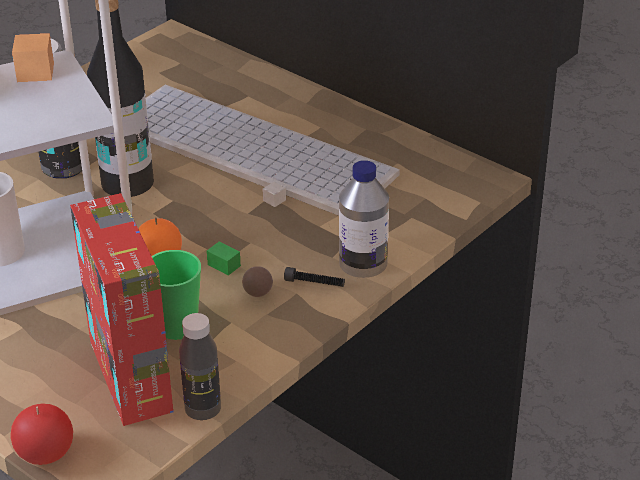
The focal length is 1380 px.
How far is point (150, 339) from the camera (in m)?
1.549
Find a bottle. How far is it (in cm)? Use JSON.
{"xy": [129, 112], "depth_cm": 189.0}
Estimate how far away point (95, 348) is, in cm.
169.1
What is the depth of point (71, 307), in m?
1.781
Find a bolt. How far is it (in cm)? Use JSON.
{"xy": [312, 277], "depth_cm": 180.5}
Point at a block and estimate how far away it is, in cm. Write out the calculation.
Position in the image: (223, 258)
Edge pixels: (207, 250), (239, 266)
Size in pixels = √((239 − 207)² + (266 − 250)²) = 36 px
True size ≈ 4.8 cm
Depth = focal length × true size / size in pixels = 1380 × 4.8 / 36 = 184.0 cm
